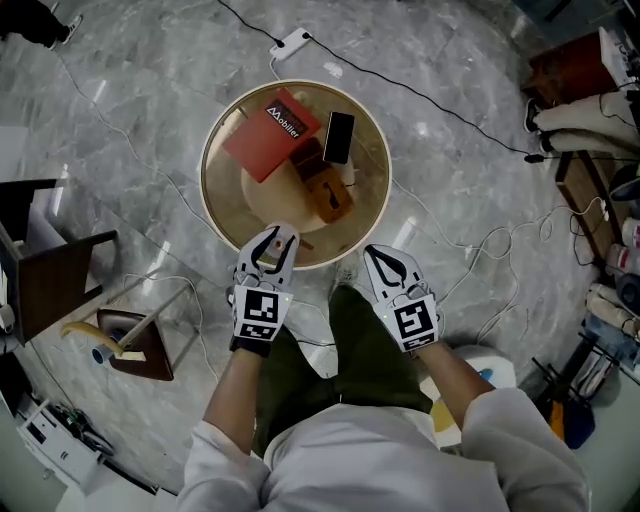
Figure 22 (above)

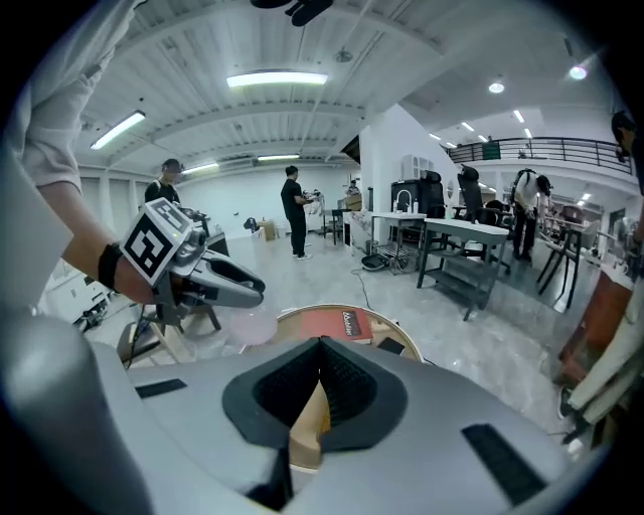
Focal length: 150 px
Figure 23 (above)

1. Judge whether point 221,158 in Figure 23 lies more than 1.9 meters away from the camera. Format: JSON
{"result": true}
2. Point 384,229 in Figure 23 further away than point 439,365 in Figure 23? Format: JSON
{"result": true}
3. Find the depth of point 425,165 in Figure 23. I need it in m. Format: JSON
{"result_m": 3.08}
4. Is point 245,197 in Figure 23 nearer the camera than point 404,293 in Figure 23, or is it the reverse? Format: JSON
{"result": "point 404,293 in Figure 23"}
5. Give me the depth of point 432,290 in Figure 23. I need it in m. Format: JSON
{"result_m": 1.50}
